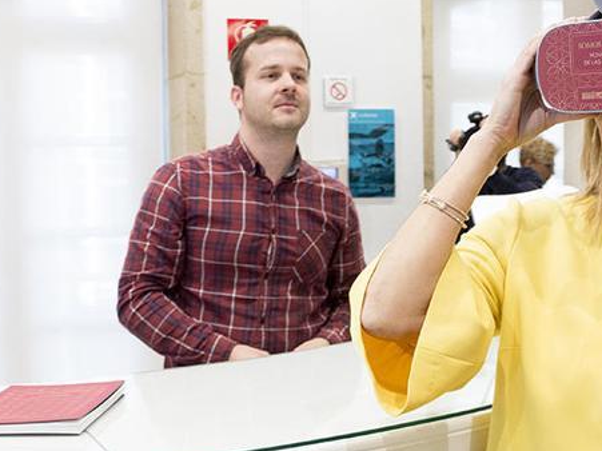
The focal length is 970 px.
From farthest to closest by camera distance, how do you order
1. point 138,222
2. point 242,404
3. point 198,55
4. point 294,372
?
point 198,55 → point 138,222 → point 294,372 → point 242,404

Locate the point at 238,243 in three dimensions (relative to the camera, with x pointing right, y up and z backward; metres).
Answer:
(-0.16, -0.05, -2.57)

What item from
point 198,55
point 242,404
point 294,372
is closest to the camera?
point 242,404

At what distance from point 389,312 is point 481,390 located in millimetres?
404

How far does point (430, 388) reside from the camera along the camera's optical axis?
1.17 meters

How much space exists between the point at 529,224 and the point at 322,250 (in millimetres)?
1447

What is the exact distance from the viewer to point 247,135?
2645 mm

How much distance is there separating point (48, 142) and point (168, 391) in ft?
11.5

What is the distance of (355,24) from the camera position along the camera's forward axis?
15.9ft

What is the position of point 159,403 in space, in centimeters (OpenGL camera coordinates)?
(-22, -28, -154)

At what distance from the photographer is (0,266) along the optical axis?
4.87 metres

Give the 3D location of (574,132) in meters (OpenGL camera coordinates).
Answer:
(0.97, 0.33, -3.38)

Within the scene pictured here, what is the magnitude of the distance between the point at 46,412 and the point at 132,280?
1126 millimetres

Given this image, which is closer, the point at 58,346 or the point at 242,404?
the point at 242,404

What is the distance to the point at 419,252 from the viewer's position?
46.2 inches

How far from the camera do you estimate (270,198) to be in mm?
2636

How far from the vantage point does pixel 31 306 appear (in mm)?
4914

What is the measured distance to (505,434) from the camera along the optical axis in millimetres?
1216

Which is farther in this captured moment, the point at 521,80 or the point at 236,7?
the point at 236,7

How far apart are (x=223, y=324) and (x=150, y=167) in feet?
8.44

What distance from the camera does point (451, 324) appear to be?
1.16 metres

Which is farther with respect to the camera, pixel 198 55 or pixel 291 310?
pixel 198 55

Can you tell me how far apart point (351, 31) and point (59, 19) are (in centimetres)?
144
